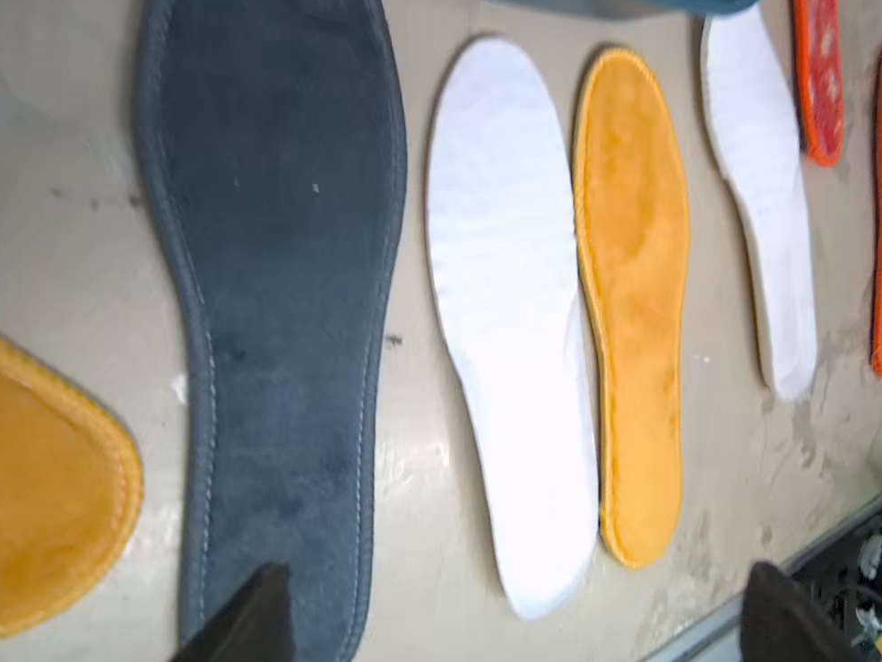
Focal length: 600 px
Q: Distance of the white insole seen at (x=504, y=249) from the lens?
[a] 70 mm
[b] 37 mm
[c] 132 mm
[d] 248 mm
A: d
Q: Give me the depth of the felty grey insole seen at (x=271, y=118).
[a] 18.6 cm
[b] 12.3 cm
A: a
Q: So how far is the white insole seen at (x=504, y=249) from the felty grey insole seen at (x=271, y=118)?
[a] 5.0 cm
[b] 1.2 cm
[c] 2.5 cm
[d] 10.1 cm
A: d
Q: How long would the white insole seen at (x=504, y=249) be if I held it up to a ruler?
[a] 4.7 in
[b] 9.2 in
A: b
